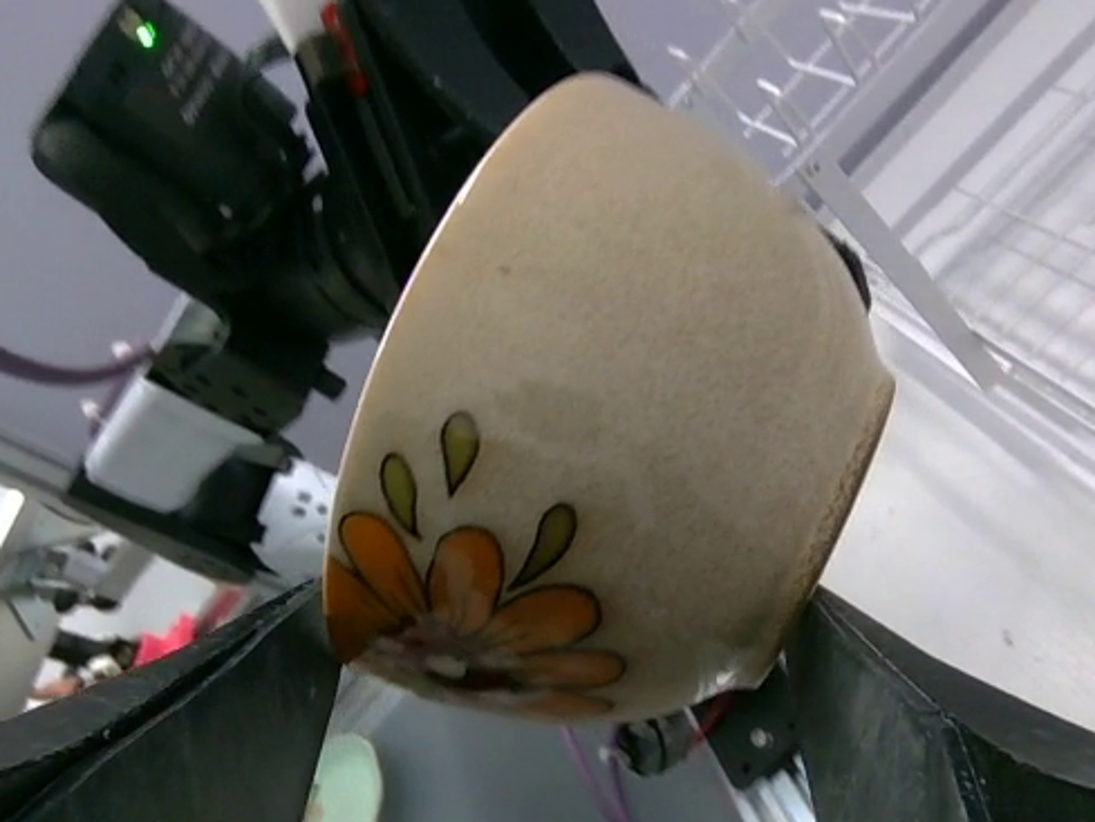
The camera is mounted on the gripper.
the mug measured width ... 6.8 cm
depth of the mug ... 11.4 cm
